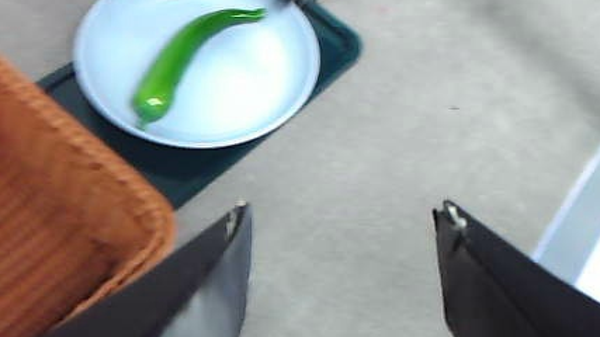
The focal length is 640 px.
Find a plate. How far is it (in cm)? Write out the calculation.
Location: (249, 79)
Endpoints: (73, 56), (319, 56)
Apparent size = 319 − 73 = 246 px
Real size ≈ 20.8 cm
Depth = focal length × real size ÷ apparent size = 640 × 20.8 ÷ 246 = 54.1 cm
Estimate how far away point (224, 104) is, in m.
0.547
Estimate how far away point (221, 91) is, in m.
0.554
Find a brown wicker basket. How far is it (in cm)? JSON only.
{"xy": [59, 223], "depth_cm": 45.5}
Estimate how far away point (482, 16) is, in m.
0.671
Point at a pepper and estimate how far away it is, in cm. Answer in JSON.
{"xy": [153, 100], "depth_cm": 50.6}
